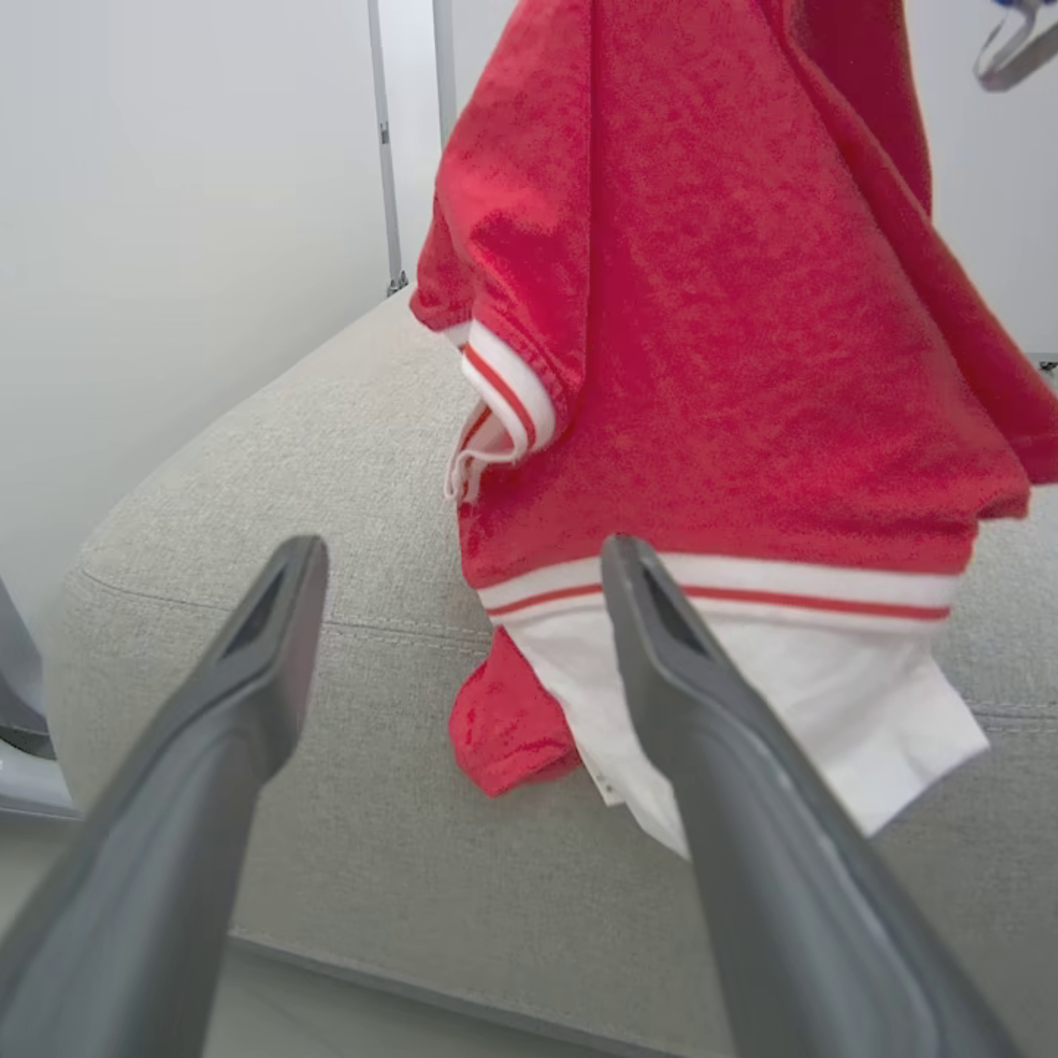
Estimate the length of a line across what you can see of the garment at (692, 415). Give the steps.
Physical span ≈ 15.6 cm
Edge pixels: (461, 437), (1040, 382)
Apparent span = sqrt((1040 - 461)^2 + (437 - 382)^2) = 582 px
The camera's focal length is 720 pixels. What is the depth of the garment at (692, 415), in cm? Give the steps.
Depth = focal length * physical span / apparent span = 720 * 15.6 / 582 = 19.3 cm
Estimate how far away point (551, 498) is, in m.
0.222
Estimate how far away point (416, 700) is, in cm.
30.1
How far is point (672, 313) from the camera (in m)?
0.190
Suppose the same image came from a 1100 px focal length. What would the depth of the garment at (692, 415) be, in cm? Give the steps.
Depth = focal length * physical span / apparent span = 1100 * 15.6 / 582 = 29.5 cm
